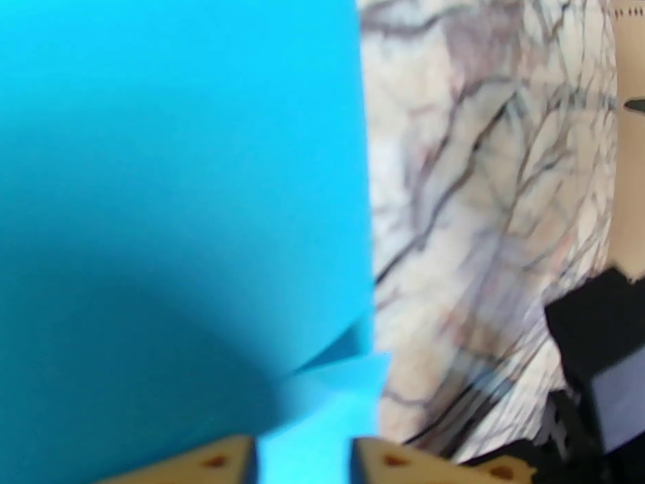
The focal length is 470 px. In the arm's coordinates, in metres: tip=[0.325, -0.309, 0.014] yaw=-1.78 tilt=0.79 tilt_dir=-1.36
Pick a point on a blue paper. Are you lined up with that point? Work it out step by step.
Blue paper: at (136, 187)
Where the gripper would land if lowered straight down: (269, 430)
Error right in the image ≈ -0.026 m
Error up in the image ≈ 0.055 m
Image right, in the arm's axes = (cos(yaw), sin(yaw)) = (cos(-1.78), sin(-1.78)) = (-0.208, -0.978)
Image up, in the arm's axes = (-sin(yaw), cos(yaw)) = (0.978, -0.208)
Move = error right × image right + error up × image up = -0.026 × (-0.208, -0.978) + 0.055 × (0.978, -0.208) = (0.059, 0.014) m
New position = tip + move = (0.325, -0.309) + (0.059, 0.014) = (0.384, -0.295) m
Distance to move = √(0.059² + 0.014²) = 0.061 m
Lined up (within 0.02 m)? 0.061 ≥ 0.02, so no
